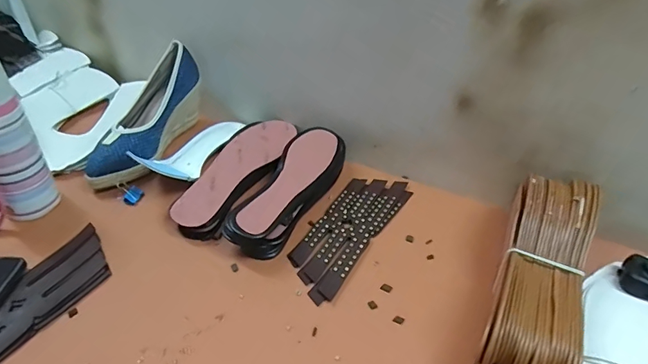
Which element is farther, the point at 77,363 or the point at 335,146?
the point at 335,146

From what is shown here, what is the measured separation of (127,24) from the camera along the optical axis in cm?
74.6

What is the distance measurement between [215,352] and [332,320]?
0.121 meters

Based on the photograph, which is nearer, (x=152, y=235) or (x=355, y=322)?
(x=355, y=322)

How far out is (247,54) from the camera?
655 mm

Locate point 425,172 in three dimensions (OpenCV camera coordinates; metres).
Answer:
(0.145, -0.014, 0.630)

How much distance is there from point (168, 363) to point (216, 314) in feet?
0.210

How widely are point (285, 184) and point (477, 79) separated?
0.260m

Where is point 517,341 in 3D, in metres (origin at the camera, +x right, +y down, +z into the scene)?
(0.170, 0.140, 0.388)

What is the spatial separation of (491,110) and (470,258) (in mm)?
181

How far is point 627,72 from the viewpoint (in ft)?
1.496

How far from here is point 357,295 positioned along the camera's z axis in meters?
0.471

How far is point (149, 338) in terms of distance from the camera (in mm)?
414

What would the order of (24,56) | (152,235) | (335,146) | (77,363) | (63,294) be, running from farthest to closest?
(24,56)
(335,146)
(152,235)
(63,294)
(77,363)

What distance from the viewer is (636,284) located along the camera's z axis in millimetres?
469

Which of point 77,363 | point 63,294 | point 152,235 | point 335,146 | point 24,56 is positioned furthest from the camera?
point 24,56

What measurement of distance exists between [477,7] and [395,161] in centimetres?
22.8

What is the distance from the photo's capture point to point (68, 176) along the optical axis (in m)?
0.587

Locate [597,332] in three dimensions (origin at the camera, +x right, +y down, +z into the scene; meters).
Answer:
(0.269, 0.149, 0.439)

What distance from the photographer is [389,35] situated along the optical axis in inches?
22.85

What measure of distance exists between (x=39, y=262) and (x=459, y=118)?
0.531 meters

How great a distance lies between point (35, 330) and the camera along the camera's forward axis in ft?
1.347
